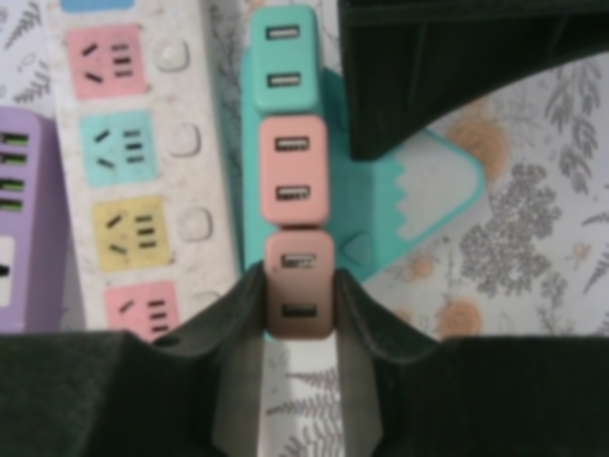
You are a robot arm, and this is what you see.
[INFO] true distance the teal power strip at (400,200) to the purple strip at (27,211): 17.8 cm.
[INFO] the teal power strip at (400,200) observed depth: 17.8 cm.
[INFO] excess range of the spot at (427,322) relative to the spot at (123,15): 4.6 cm.
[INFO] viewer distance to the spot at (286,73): 13.3 cm.
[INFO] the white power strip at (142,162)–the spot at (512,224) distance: 21.5 cm.
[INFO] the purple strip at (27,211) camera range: 17.7 cm.
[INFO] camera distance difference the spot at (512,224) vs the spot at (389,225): 5.2 cm.
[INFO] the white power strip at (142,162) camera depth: 18.1 cm.
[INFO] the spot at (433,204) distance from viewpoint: 17.7 cm.
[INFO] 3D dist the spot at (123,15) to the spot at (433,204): 17.5 cm.
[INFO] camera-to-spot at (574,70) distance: 23.2 cm.
